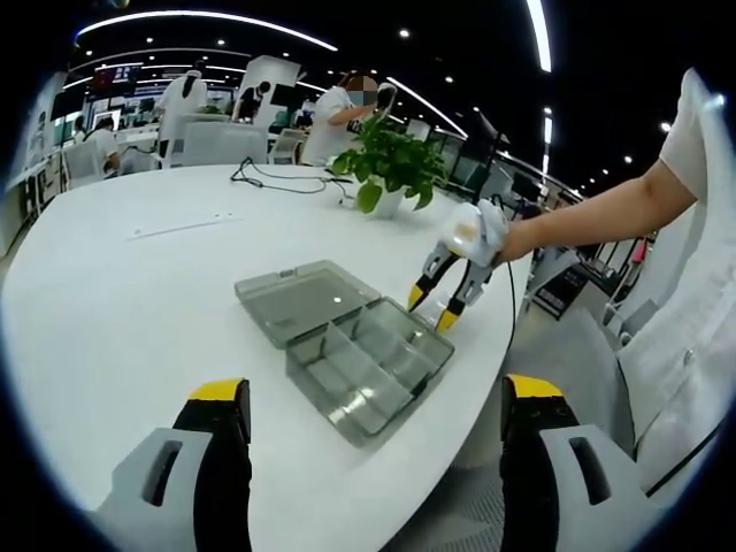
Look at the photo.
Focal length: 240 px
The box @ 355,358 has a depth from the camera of 24.6 cm.
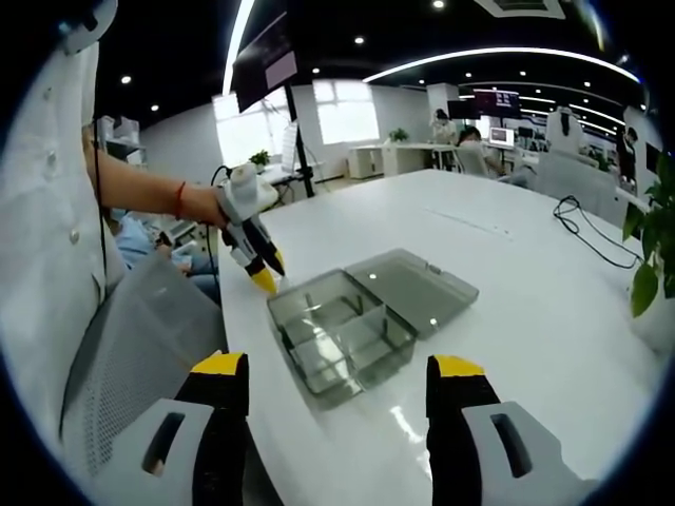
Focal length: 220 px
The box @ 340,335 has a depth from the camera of 22.2 cm.
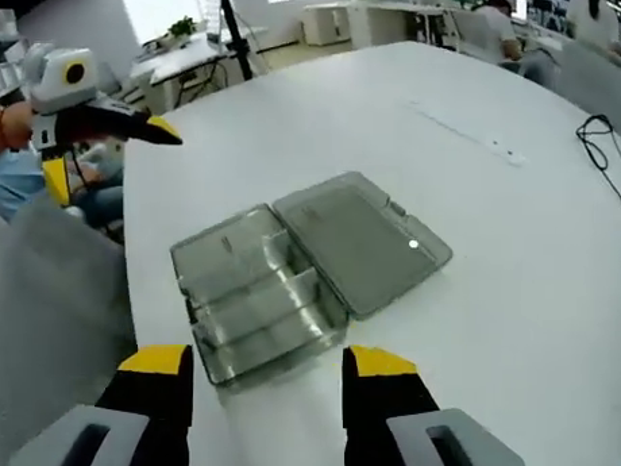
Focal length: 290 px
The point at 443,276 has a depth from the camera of 26.8 cm.
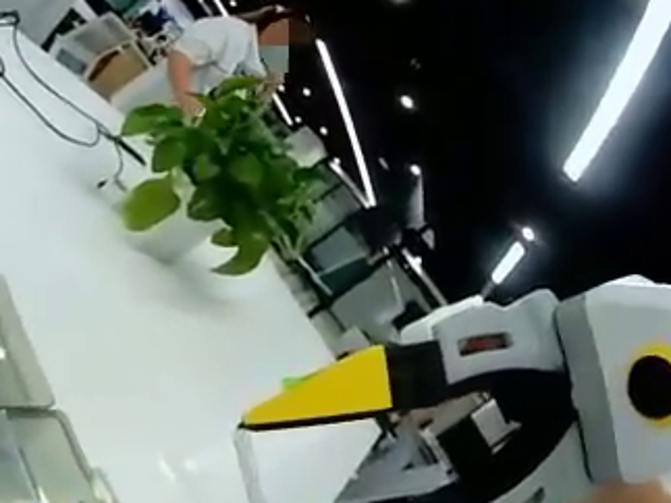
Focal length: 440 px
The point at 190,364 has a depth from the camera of 53.3 cm.
